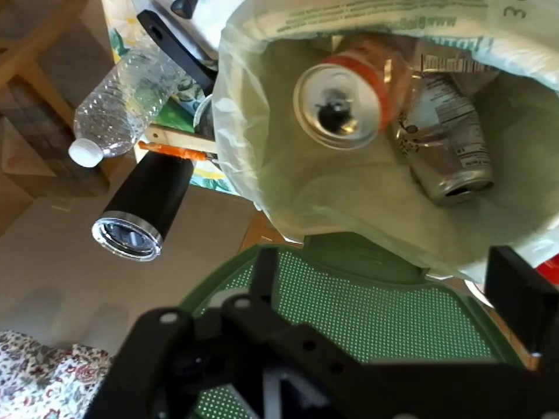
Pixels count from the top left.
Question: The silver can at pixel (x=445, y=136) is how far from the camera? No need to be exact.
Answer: Roughly 15 in

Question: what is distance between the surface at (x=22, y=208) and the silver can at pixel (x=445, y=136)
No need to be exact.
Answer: Roughly 48 in

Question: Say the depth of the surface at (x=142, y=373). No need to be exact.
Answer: Roughly 4 in

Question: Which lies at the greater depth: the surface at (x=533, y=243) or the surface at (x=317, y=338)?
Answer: The surface at (x=533, y=243)

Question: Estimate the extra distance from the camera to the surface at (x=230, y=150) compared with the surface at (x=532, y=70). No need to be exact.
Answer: Roughly 3 in

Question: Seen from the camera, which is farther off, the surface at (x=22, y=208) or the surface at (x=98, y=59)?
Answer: The surface at (x=98, y=59)

